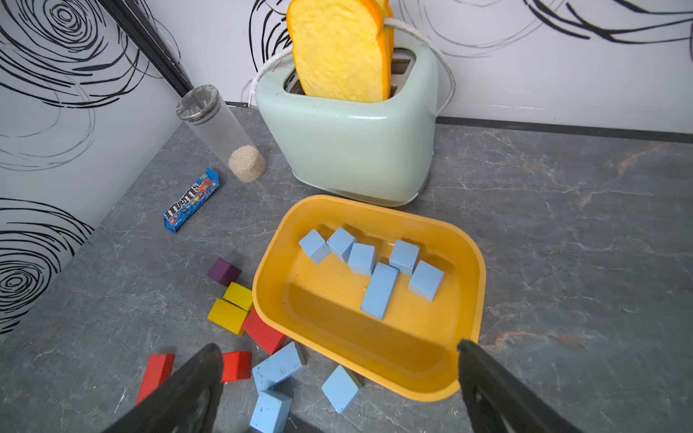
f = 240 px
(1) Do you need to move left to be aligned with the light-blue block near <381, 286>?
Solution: No
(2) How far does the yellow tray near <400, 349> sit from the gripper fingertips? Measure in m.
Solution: 0.217 meters
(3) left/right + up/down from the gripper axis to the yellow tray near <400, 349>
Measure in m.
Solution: Right by 0.069 meters, down by 0.165 meters
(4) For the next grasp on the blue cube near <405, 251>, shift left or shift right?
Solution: Right
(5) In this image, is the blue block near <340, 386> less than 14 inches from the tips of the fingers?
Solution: Yes
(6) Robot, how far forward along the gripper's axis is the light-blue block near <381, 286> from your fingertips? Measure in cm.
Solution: 17.0 centimeters
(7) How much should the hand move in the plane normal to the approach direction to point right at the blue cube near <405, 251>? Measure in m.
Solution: Right by 0.080 meters, down by 0.084 meters
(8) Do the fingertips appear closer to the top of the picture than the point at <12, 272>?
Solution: No
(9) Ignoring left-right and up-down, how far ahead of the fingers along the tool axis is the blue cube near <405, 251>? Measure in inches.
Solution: 7.4 inches
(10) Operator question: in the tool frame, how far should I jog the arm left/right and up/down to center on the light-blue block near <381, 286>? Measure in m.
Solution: Right by 0.050 meters, down by 0.119 meters
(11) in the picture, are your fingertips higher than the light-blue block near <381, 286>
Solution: No
